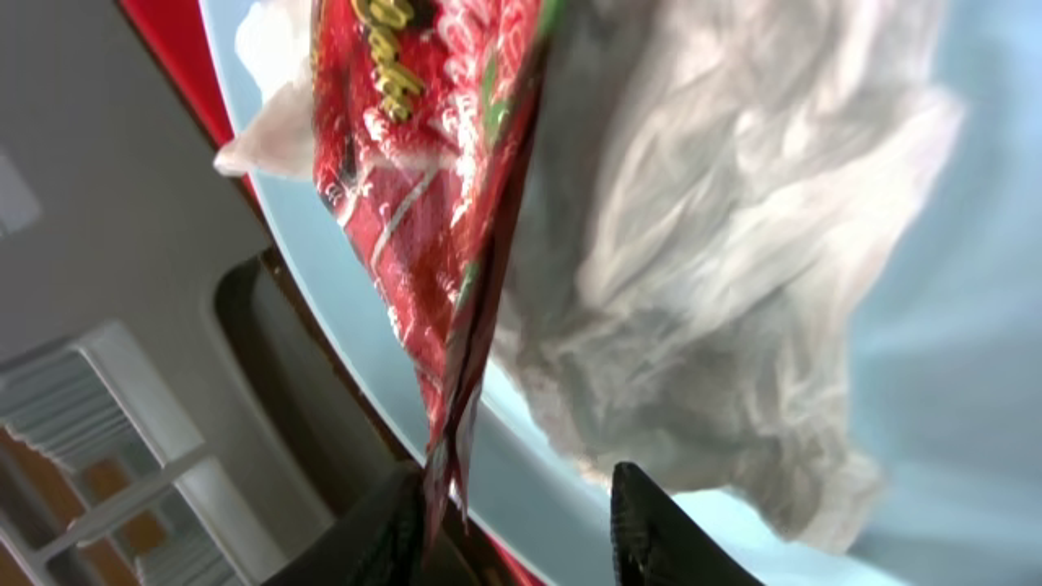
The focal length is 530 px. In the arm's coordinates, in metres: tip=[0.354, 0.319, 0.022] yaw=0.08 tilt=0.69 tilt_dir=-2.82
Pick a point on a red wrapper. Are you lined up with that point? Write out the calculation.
Red wrapper: pixel (425, 65)
Going straight down, the gripper lands at: (557, 440)
Gap right in the picture ≈ -0.017 m
Gap up in the picture ≈ 0.068 m
Picture right, in the arm's axes = (cos(yaw), sin(yaw)) = (cos(0.08), sin(0.08)) = (0.997, 0.080)
Picture up, in the arm's axes = (-sin(yaw), cos(yaw)) = (-0.080, 0.997)
Move = gap right × picture right + gap up × picture up = -0.017 × (0.997, 0.080) + 0.068 × (-0.080, 0.997) = (-0.022, 0.066) m
Target = tip + move = (0.354, 0.319) + (-0.022, 0.066) = (0.332, 0.385) m
Distance to move = √((-0.022)² + 0.066²) = 0.070 m
Lined up (within 0.02 m)? 0.070 ≥ 0.02, so no
